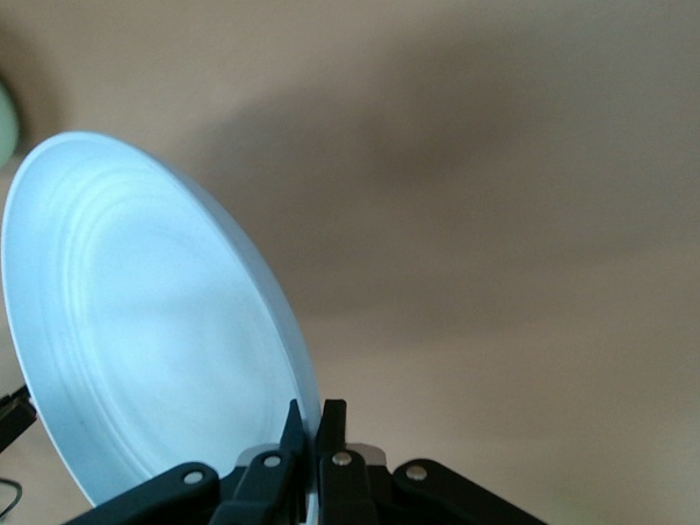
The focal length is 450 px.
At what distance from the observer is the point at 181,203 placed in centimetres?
17.9

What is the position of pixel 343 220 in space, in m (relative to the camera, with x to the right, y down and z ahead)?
(-0.006, -0.038, 0.399)

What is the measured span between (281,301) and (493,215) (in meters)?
0.252

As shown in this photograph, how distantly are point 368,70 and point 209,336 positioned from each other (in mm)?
230

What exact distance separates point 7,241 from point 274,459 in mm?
177

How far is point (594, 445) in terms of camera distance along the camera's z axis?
1.431 feet

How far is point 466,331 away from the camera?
418mm

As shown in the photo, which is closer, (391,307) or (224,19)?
(224,19)

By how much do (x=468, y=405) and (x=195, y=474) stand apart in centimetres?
39.7

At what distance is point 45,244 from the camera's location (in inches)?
8.44

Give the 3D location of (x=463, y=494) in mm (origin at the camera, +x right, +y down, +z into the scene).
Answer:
(26, 52, 101)

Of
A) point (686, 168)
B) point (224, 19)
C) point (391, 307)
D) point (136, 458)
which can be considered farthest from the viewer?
point (391, 307)

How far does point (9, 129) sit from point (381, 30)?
33.0cm

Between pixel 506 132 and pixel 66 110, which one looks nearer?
pixel 506 132

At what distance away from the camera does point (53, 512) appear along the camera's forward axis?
0.730 metres

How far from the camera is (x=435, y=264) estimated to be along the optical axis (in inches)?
15.46

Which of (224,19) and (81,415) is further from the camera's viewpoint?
(224,19)

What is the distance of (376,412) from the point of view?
1.656 feet

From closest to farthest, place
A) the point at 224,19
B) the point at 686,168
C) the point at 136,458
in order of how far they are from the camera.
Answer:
the point at 136,458, the point at 686,168, the point at 224,19

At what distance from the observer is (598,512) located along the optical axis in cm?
47.8

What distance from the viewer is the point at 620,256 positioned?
338 millimetres

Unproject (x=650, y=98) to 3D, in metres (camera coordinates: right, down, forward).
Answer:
(0.192, -0.105, 0.284)

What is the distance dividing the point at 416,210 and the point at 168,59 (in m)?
0.244
